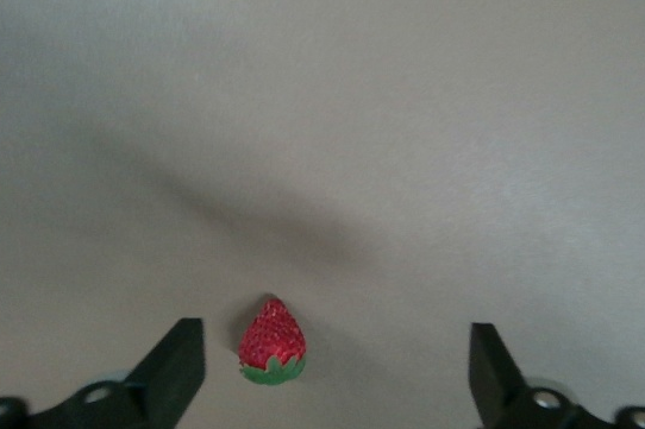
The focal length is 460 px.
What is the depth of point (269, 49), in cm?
21.0
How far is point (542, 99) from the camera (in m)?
0.224
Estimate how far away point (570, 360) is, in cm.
24.0
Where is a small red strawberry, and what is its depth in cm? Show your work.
Location: (271, 348)
Edge pixels: (253, 380), (295, 320)
Apparent span = √((295 − 253)² + (380 − 320)²) = 73 px
Real span ≈ 3.1 cm
Depth = focal length × real span / apparent span = 460 × 3.1 / 73 = 19.5 cm
